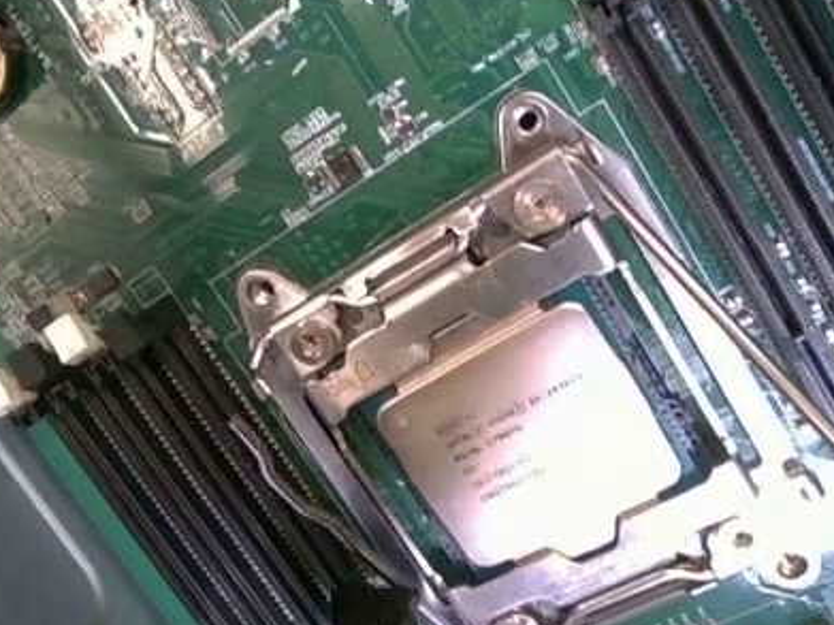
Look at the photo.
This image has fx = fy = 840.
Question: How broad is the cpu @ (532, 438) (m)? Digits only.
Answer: 0.043

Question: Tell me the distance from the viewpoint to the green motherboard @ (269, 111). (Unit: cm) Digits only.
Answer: 14.9

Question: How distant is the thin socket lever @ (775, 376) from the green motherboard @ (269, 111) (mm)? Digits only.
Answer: 98

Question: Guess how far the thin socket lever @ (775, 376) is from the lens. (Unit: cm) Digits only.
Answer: 14.2

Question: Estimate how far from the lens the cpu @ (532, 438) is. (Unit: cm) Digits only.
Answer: 14.8

